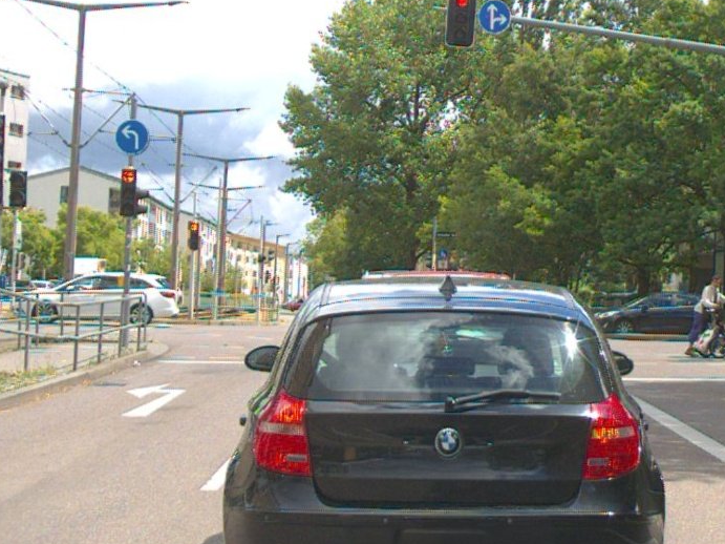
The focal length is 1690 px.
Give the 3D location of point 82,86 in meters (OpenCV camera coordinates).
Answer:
(-8.86, -5.62, 54.53)

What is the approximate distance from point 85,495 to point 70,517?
1102 millimetres

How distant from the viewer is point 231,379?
75.5ft

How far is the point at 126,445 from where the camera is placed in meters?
14.1

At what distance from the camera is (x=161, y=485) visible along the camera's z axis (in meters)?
11.7

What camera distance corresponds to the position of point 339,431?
615 centimetres

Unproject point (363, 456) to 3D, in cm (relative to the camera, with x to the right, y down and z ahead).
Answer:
(1, 63, 612)

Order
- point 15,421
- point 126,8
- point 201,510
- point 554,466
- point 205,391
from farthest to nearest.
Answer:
point 126,8, point 205,391, point 15,421, point 201,510, point 554,466

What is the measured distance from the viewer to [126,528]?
9792mm

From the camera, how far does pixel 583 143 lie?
66033mm

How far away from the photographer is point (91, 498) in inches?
432

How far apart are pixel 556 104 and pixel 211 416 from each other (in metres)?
56.8

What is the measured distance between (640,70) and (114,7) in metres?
17.9

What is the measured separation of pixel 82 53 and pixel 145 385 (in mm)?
34473

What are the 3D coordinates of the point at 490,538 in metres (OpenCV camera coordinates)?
(0.45, 0.90, 5.99)

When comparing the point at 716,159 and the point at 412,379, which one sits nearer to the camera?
the point at 412,379

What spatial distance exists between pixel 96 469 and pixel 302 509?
6.71 metres

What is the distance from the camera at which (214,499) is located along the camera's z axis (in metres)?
11.0

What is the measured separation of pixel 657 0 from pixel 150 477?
60.9 meters

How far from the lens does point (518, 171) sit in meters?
71.8

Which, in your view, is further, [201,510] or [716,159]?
[716,159]

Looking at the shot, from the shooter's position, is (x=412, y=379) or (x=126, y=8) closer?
(x=412, y=379)

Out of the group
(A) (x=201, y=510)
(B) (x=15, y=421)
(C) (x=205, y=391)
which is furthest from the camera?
(C) (x=205, y=391)
